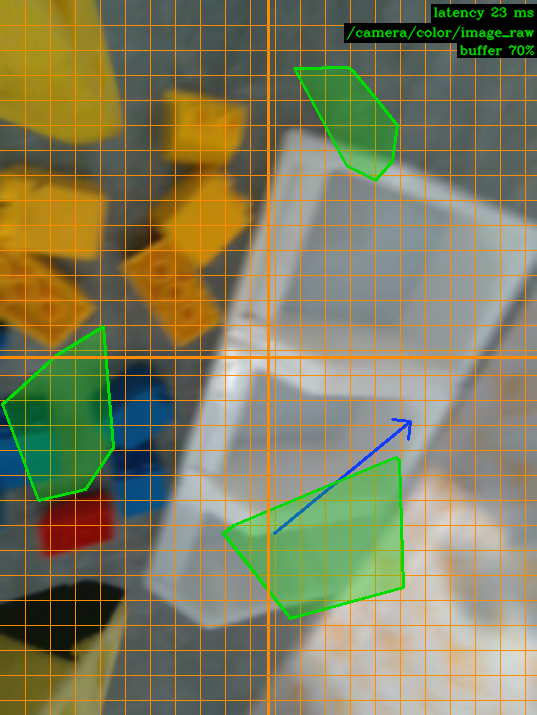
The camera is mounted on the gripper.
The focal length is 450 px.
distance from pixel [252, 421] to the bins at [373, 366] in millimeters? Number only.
126
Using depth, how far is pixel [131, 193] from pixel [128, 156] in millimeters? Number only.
19
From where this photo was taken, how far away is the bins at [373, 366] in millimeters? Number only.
284
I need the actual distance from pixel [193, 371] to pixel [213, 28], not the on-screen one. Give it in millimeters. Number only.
202
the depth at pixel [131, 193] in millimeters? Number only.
241
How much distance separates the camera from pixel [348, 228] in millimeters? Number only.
312
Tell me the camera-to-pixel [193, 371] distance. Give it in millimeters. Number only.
322
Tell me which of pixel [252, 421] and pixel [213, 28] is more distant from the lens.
pixel [252, 421]
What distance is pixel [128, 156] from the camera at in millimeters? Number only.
231
